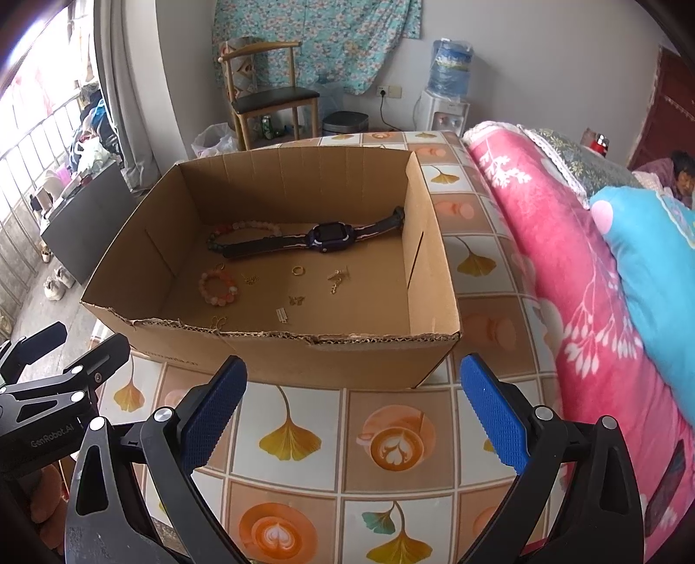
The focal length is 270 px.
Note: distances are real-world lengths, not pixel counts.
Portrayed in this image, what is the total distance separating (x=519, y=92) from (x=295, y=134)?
1.581m

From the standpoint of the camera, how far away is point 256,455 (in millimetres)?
181

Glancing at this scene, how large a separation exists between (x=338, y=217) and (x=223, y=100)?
6.062 ft

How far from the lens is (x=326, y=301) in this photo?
0.895 feet

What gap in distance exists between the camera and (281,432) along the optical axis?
196 millimetres

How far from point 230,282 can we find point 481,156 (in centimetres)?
56.3

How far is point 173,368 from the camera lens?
0.221m

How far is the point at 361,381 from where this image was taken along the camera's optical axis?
199 mm

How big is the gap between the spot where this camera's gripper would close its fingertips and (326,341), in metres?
0.018

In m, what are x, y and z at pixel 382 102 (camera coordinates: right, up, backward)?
(0.179, 1.221, -1.472)

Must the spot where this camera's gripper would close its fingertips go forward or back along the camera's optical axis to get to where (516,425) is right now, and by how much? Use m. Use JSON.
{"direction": "back", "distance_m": 0.068}

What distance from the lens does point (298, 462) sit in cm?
18.1

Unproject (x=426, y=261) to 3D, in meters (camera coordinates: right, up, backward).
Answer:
(0.056, 0.019, -0.206)

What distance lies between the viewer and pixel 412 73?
1287mm

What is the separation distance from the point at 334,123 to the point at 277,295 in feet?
4.322

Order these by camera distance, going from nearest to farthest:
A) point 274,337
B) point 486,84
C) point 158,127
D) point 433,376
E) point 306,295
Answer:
1. point 274,337
2. point 433,376
3. point 306,295
4. point 158,127
5. point 486,84

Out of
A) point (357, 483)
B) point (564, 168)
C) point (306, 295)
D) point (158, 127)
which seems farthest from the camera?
point (158, 127)

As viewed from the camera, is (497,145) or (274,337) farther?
(497,145)

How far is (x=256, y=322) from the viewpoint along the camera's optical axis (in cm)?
25.6

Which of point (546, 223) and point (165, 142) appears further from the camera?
point (165, 142)

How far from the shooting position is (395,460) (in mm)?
184

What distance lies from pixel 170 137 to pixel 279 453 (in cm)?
170.1

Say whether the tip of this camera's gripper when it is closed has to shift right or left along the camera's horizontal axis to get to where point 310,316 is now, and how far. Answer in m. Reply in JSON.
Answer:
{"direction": "left", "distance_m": 0.046}

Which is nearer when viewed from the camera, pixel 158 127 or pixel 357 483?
pixel 357 483

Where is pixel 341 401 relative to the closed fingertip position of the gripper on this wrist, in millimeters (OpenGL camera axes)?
(-13, -62, -85)

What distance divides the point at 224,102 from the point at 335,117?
88.4cm

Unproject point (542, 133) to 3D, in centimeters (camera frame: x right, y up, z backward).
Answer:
(46.1, 37.4, -45.5)
